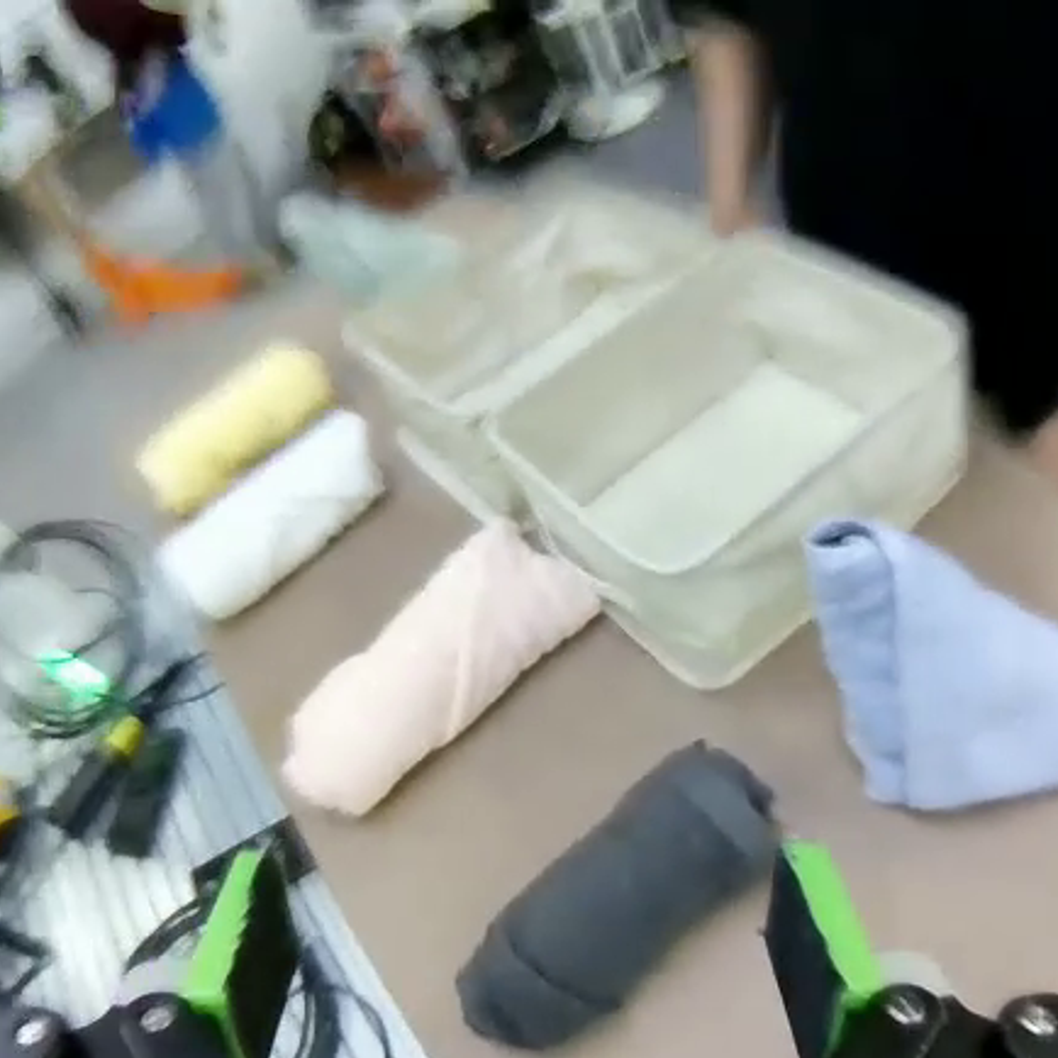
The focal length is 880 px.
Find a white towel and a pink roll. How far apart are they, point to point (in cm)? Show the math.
White towel: pixel (320, 481), depth ≈ 75.3 cm
Pink roll: pixel (503, 603), depth ≈ 60.5 cm
Difference in the image plane ≈ 19.8 cm
Depth difference = 75.3 - 60.5 = 14.8 cm
Distance = √(difference in the image plane² + depth difference²) = √(19.8² + 14.8²) = 24.7 cm
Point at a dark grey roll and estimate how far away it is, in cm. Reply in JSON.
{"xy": [688, 839], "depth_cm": 45.7}
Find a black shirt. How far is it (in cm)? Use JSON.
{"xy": [964, 140], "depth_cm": 54.9}
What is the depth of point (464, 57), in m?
2.729
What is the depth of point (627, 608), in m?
0.572
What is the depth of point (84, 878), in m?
0.841
